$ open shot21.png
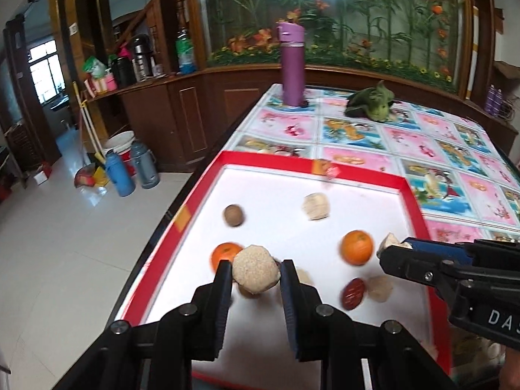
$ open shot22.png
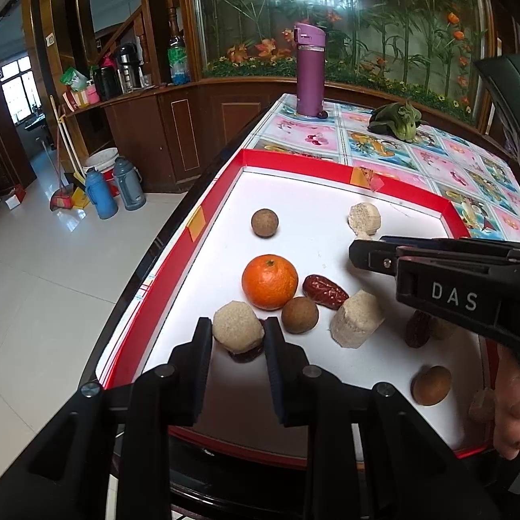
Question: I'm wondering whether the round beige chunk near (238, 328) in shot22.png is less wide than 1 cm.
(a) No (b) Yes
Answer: (a) No

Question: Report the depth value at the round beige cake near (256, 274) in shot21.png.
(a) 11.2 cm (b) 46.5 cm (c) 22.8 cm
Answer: (a) 11.2 cm

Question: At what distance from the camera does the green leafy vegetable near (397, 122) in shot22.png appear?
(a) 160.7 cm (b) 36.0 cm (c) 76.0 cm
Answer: (b) 36.0 cm

